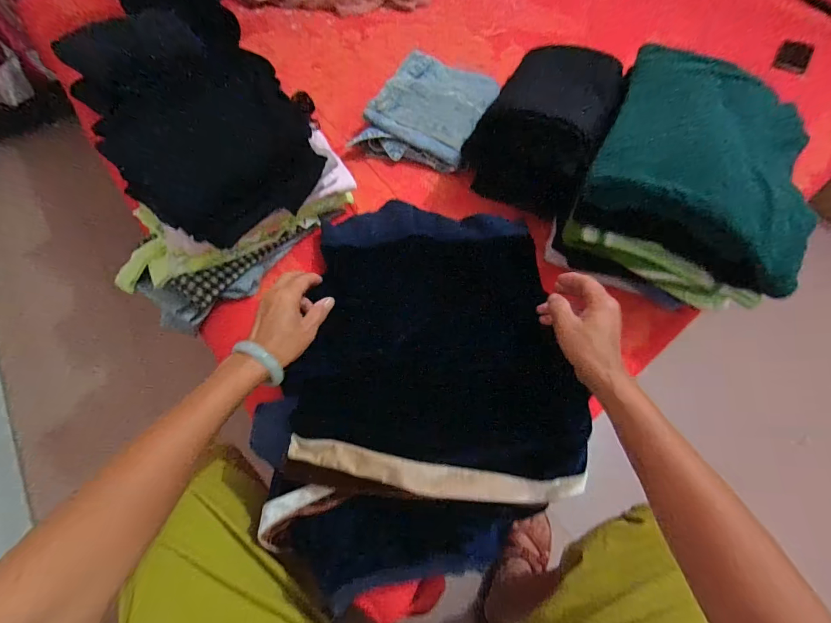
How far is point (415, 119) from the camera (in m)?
0.702
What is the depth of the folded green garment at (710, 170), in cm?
51.1
